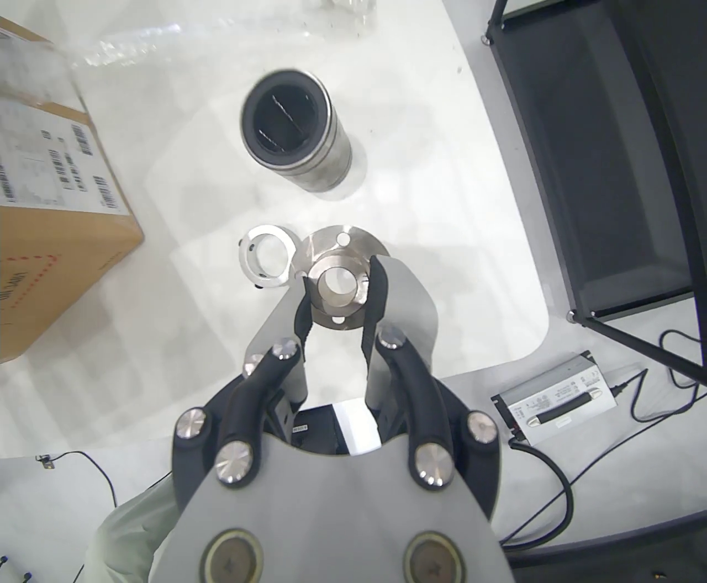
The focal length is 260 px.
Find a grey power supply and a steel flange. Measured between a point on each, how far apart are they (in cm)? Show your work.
Grey power supply: pixel (555, 398), depth ≈ 66.3 cm
Steel flange: pixel (339, 279), depth ≈ 12.7 cm
Gap across the image ≈ 65.7 cm
Depth gap = 66.3 - 12.7 = 53.6 cm
Straight-line distance = √(gap across the image² + depth gap²) = √(65.7² + 53.6²) = 84.8 cm
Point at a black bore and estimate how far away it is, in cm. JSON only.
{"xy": [295, 137], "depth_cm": 18.6}
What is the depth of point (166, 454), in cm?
110.8
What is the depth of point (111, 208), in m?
0.224
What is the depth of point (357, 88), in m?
0.186
